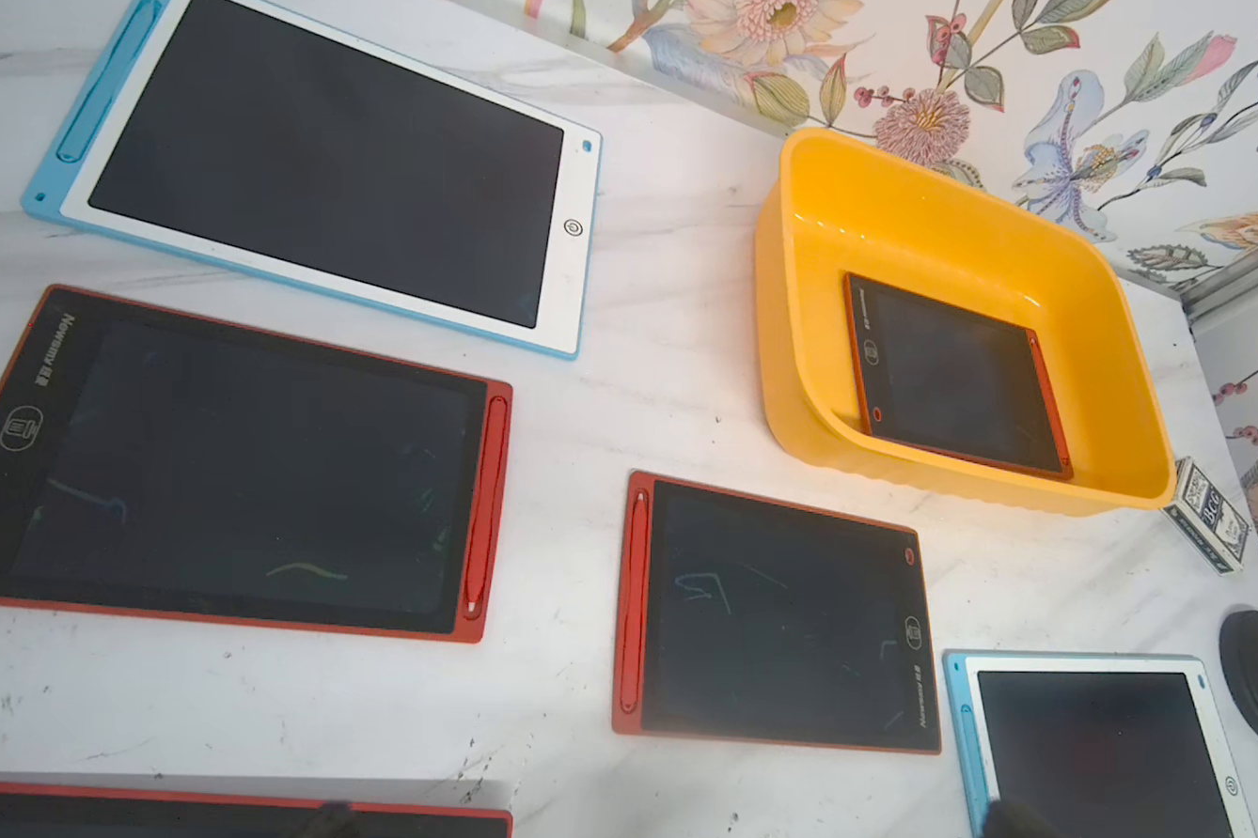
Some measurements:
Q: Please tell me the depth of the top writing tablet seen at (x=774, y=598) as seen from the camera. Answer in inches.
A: I'd say 15.7 inches.
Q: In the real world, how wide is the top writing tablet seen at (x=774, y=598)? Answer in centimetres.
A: It measures about 14.0 centimetres.
